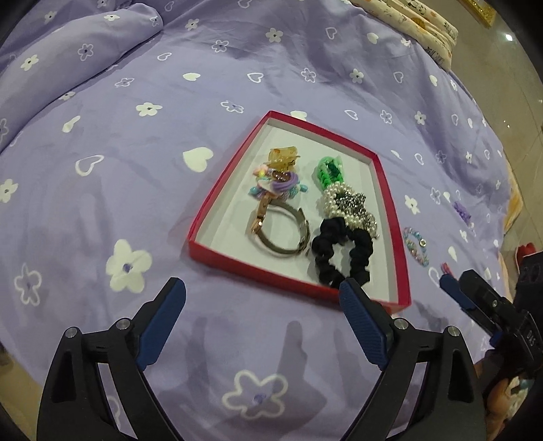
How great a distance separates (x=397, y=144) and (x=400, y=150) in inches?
0.79

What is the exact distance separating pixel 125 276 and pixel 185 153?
0.521ft

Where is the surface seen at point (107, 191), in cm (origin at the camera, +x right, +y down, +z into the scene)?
(-16.1, -3.0, 16.1)

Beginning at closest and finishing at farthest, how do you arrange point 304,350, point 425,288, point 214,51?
1. point 304,350
2. point 425,288
3. point 214,51

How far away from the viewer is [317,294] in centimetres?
15.8

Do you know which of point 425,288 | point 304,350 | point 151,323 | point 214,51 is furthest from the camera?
point 214,51

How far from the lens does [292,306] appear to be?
0.512 feet

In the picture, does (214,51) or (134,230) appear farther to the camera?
(214,51)

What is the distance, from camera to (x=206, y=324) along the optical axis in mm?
129

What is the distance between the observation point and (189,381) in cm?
10.0

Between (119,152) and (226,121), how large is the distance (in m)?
0.165

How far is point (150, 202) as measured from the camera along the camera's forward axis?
0.572 ft

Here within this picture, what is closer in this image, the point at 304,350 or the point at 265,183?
the point at 304,350

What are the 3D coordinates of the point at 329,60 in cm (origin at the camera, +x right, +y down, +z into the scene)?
(15.2, -40.8, 40.7)

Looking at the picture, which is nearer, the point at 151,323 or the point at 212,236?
the point at 151,323

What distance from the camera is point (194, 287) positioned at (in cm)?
14.9

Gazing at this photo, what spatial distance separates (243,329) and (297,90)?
47.2 centimetres

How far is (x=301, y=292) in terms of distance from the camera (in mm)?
160

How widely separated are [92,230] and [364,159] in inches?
16.33

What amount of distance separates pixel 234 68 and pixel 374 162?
36.5cm

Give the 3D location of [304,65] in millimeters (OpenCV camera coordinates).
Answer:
(88, -388, 419)

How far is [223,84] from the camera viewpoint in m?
0.355

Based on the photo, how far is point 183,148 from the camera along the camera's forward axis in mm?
232
